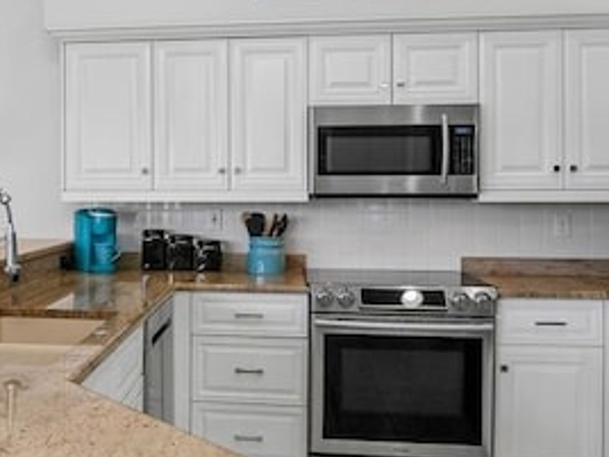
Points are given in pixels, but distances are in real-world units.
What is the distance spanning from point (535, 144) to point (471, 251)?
659 mm

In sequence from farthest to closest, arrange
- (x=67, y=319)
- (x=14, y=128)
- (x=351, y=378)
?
(x=14, y=128) → (x=351, y=378) → (x=67, y=319)

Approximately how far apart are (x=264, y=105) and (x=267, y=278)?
0.83 metres

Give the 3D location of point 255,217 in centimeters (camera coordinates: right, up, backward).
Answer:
(-26, 6, -372)

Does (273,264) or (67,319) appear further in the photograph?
(273,264)

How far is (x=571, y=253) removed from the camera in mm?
3967

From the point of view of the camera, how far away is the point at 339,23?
3469mm

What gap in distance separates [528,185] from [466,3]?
89cm

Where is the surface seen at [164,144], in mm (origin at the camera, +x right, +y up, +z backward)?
(-695, 416, -3552)

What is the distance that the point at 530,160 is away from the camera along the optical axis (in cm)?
360

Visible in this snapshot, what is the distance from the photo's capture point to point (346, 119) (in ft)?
11.5

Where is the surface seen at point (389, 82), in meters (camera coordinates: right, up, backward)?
(0.39, 0.69, -3.54)

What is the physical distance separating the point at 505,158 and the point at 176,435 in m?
2.70

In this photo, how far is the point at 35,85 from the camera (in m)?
3.90

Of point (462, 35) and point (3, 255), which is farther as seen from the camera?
point (462, 35)

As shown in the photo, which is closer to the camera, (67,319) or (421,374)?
(67,319)

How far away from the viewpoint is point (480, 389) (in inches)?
130

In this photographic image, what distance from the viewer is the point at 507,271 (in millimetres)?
3898

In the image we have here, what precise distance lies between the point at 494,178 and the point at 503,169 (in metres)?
0.06

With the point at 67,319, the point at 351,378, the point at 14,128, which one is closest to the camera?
the point at 67,319

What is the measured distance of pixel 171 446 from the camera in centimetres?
117

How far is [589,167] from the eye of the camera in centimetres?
361

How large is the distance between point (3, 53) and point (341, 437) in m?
2.68
